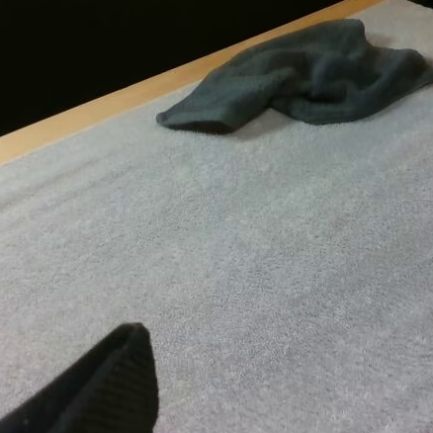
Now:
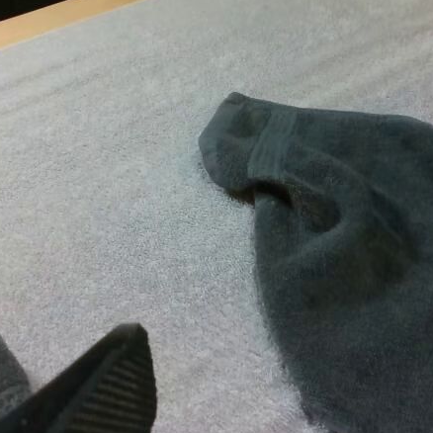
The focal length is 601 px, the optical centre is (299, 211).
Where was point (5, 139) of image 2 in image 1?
[46, 235]
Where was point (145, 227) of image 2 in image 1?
[180, 313]
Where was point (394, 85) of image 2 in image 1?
[414, 158]
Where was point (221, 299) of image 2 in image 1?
[257, 382]
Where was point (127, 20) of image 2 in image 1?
[156, 113]
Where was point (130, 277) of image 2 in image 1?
[168, 364]
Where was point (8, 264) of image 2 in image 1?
[51, 357]
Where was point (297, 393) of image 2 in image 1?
out of view
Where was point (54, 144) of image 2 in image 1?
[92, 237]
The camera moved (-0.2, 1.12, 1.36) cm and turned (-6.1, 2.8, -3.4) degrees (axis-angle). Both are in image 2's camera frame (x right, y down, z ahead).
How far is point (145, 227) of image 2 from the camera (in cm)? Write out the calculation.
Match in image 1: (180, 313)
Lens distortion: small
Without the rotation = (180, 313) rotated by (6.1, -2.8, 3.4) degrees = (147, 241)
Shift in y = 241 - 227 = 14 px
Pixels from centre = 241 - 211 = 30 px
Depth = (focal length * move down - pixels from centre * move ahead) / shift = (601 * 1.12 - 30 * 1.36) / 14 = (673.12 - 40.8) / 14 = 632.32 / 14 = 45.2 cm
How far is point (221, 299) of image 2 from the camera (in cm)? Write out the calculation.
Match in image 1: (257, 382)
Lens distortion: small
Without the rotation = (257, 382) rotated by (6.1, -2.8, 3.4) degrees = (221, 312)
Shift in y = 312 - 299 = 13 px
Pixels from centre = 312 - 211 = 101 px
Depth = (focal length * move down - pixels from centre * move ahead) / shift = (601 * 1.12 - 101 * 1.36) / 13 = (673.12 - 137.36) / 13 = 535.76 / 13 = 41.2 cm
